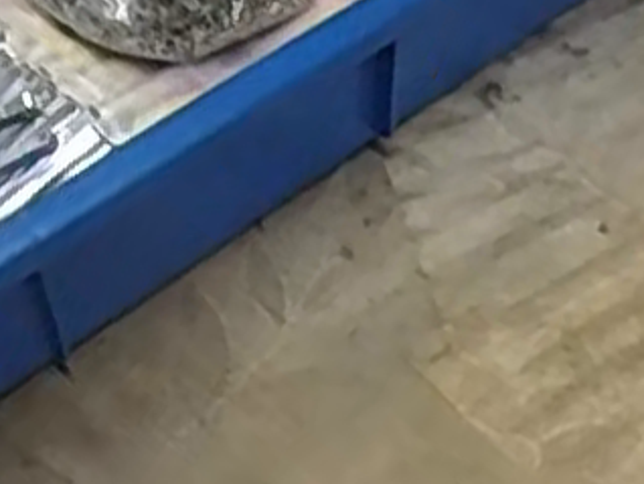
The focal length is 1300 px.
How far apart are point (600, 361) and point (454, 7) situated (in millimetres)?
133

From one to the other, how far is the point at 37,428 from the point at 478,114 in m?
0.21

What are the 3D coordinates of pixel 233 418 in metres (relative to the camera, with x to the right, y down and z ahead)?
(-0.028, 0.057, 0.416)

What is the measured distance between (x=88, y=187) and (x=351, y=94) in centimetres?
10.9

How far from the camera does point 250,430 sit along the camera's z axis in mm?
413

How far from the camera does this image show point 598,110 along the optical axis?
502mm

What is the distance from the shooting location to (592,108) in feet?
1.65

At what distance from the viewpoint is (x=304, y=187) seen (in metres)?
0.48

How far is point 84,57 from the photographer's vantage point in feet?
1.71

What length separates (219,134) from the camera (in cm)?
40.5

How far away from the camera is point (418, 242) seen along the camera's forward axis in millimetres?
464

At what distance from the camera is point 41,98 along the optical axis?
387 millimetres

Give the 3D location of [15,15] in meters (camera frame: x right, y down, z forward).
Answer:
(-0.123, -0.090, 0.529)

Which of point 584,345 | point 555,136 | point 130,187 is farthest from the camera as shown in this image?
point 555,136

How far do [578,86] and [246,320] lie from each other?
0.17m

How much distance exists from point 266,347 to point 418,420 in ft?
0.19

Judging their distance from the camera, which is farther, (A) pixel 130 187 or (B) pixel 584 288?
(B) pixel 584 288

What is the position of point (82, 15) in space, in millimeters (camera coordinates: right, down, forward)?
(-92, -87, 508)

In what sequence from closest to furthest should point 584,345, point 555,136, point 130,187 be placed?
point 130,187, point 584,345, point 555,136

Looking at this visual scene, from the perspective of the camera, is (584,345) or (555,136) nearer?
(584,345)

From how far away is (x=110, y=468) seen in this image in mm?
406
